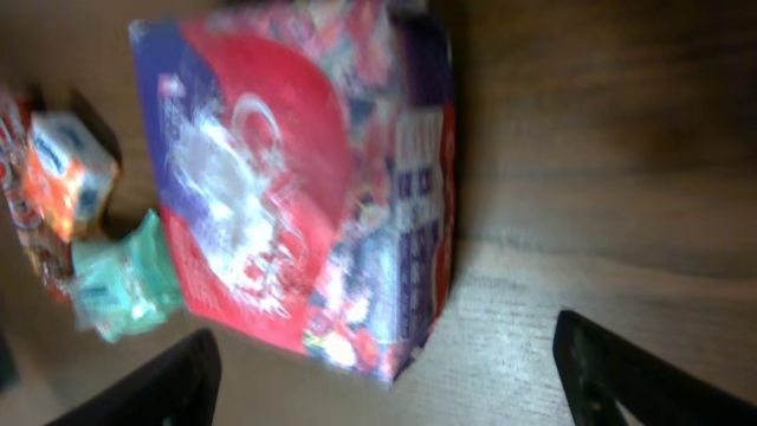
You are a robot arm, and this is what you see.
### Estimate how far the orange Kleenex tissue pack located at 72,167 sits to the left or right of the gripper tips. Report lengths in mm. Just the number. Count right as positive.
-192

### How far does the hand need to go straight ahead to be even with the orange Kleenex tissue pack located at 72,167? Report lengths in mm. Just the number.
157

